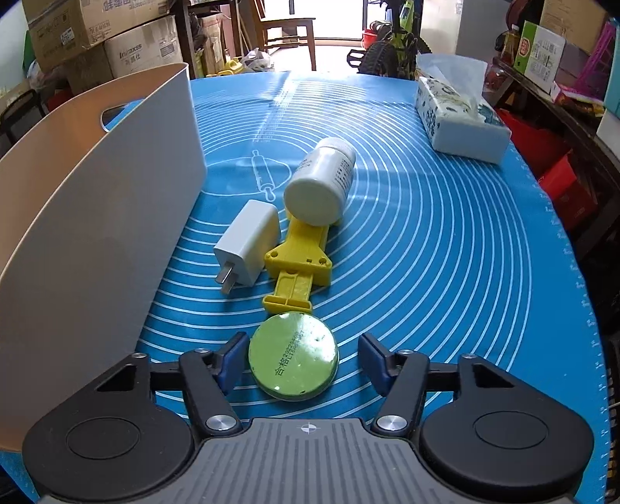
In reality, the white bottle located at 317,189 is 35 millimetres wide.
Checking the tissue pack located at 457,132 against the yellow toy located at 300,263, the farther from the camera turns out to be the tissue pack.
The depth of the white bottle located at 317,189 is 164 millimetres.
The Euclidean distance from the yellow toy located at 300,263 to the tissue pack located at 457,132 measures 233 millimetres.
